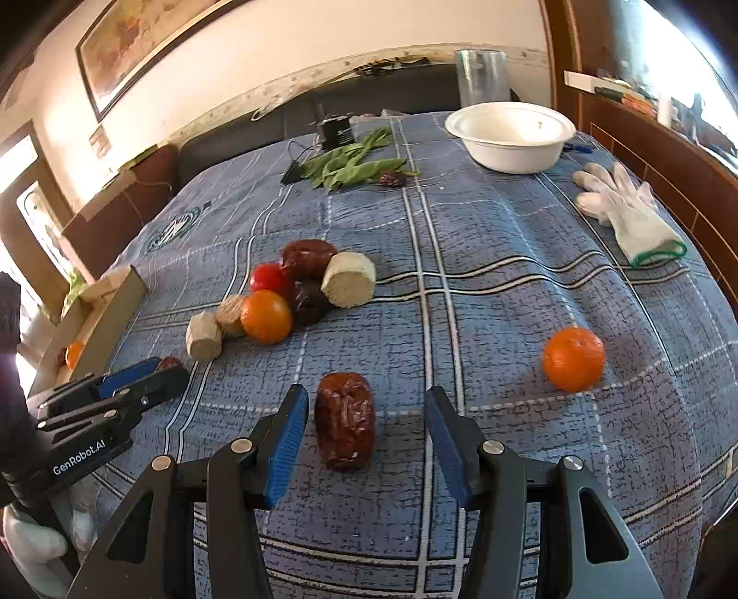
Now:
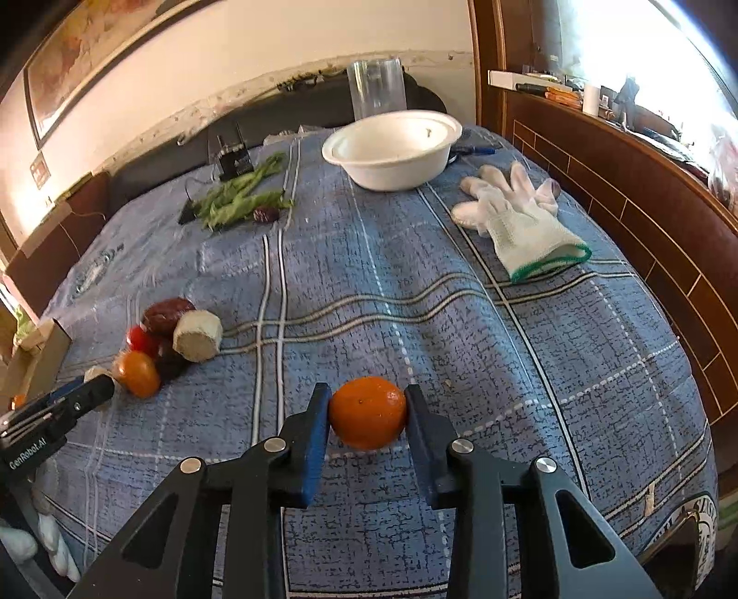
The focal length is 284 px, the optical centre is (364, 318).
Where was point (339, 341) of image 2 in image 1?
[505, 297]
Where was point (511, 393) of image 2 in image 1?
[651, 352]
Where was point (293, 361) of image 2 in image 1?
[465, 311]
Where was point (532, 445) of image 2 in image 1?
[668, 395]
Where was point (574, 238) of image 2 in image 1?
[676, 236]
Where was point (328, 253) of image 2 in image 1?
[483, 217]
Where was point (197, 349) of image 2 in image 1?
[351, 292]
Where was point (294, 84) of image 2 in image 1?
[372, 69]
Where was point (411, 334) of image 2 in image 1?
[567, 296]
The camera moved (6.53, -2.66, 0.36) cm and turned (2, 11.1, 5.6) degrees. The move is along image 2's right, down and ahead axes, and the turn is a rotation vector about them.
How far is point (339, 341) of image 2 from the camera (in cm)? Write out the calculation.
Match in image 1: (505, 297)
Lens distortion: too large to triangulate
Depth by eye ~ 16.0 cm
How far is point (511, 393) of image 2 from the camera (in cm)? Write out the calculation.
Match in image 1: (651, 352)
Lens distortion: too large to triangulate
Depth by eye ~ 11.5 cm
